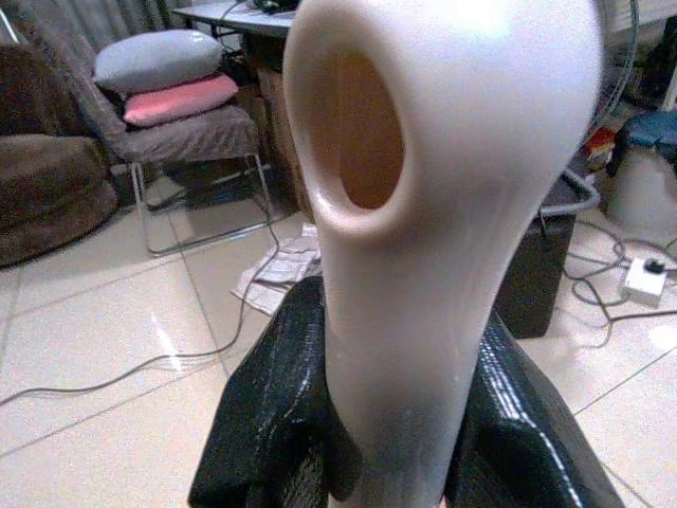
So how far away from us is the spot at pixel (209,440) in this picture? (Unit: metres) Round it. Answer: Depth: 0.06 metres.
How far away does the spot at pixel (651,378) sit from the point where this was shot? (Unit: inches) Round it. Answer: Estimated at 34 inches.
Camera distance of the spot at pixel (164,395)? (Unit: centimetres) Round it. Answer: Looks like 94 centimetres.
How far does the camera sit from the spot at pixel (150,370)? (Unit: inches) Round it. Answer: The spot at pixel (150,370) sits about 39 inches away.
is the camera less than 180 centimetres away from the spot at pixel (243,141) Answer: yes
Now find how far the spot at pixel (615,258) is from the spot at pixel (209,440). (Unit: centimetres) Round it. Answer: About 131 centimetres apart.
